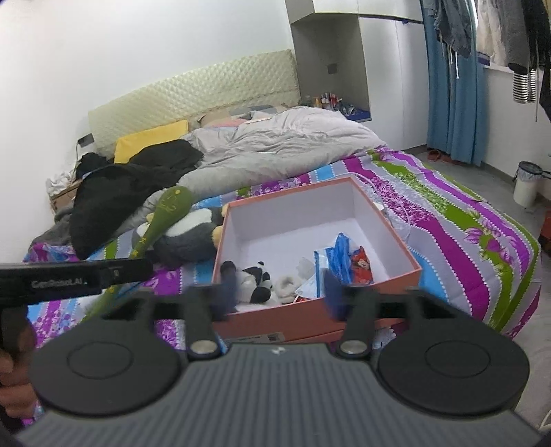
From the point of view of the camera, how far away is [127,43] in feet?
4.941

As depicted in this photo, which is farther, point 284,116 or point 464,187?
point 284,116

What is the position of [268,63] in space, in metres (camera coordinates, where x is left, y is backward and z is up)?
(0.091, -1.872, 1.240)

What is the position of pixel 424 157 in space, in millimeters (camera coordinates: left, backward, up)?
(-1376, -2122, 522)

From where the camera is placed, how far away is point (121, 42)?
4.842 feet

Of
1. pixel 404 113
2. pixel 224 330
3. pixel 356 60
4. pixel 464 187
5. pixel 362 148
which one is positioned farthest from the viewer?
pixel 404 113

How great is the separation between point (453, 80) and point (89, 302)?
2637mm

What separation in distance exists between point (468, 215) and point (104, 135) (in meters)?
2.396

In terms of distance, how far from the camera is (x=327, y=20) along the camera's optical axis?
1666 mm

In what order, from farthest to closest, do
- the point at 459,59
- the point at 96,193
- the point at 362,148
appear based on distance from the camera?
the point at 459,59 > the point at 362,148 > the point at 96,193

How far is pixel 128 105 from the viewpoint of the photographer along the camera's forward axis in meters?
1.695

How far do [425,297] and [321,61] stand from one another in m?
2.362

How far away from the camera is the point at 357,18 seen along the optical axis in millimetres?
1456

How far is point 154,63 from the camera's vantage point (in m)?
1.665

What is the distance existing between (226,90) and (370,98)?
1.161 meters

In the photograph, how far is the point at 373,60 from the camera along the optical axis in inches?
65.20

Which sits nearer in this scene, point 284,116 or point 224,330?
point 224,330

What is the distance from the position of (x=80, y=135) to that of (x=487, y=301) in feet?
8.940

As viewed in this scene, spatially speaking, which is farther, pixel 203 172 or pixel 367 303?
pixel 203 172

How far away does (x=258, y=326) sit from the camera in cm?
33.4

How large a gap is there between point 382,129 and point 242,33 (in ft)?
4.726

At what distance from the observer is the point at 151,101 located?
1.742 meters

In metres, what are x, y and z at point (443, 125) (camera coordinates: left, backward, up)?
(-1.534, -1.952, 0.814)
